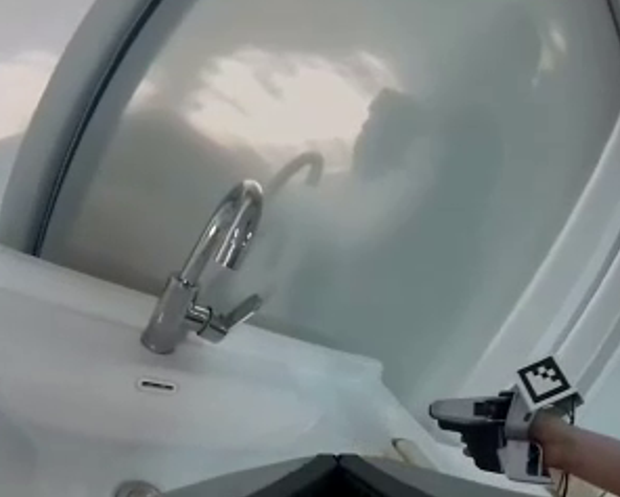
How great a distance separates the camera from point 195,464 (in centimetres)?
38.9

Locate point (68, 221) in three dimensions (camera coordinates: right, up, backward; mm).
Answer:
(-415, 60, -485)

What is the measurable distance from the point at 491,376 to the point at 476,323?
32.8 cm

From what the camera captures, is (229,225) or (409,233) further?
(409,233)

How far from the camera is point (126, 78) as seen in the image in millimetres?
466

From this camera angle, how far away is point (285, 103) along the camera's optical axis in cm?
58.2

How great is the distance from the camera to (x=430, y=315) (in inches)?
37.61

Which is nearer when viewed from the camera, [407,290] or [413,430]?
[413,430]

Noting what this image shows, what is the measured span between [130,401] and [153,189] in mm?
350

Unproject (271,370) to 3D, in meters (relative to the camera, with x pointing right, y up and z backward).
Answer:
(-0.070, -0.211, -0.525)

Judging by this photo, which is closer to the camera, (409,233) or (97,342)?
(97,342)

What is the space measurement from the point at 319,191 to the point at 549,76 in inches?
36.17

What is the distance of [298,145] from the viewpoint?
617 millimetres

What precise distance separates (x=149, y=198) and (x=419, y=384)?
1058mm

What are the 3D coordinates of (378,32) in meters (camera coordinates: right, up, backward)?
(0.132, 0.453, -0.603)

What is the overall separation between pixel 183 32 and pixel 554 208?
1363 millimetres

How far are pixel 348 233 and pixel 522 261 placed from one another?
2.791 feet

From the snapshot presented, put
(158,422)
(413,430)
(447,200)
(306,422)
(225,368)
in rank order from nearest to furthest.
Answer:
(158,422)
(225,368)
(306,422)
(413,430)
(447,200)

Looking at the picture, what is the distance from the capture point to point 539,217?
106.7 cm

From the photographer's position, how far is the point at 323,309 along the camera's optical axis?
76.5cm

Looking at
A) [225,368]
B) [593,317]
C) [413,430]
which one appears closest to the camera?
[225,368]

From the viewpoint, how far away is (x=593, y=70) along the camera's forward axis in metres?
0.95

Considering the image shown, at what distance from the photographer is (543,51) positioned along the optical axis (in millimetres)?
807
